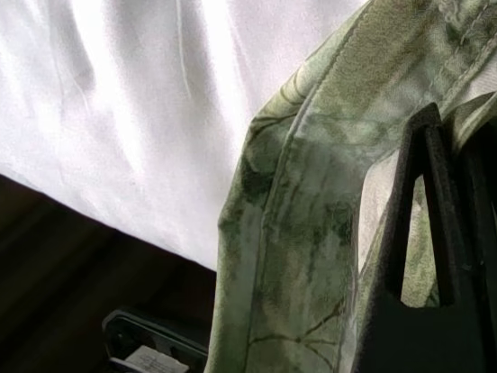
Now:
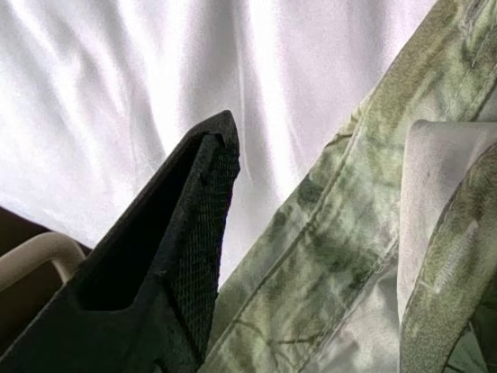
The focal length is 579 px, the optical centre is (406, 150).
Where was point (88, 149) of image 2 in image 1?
[4, 65]
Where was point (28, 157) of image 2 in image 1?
out of view
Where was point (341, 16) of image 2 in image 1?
out of view
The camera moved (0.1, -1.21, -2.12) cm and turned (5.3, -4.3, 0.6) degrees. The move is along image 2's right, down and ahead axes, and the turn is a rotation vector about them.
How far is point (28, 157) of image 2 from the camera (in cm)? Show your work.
Match in image 1: out of view, so can't triangulate
Depth by eye ≈ 35.7 cm
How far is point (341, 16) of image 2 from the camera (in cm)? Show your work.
Match in image 1: out of view, so can't triangulate
Depth by eye ≈ 17.6 cm
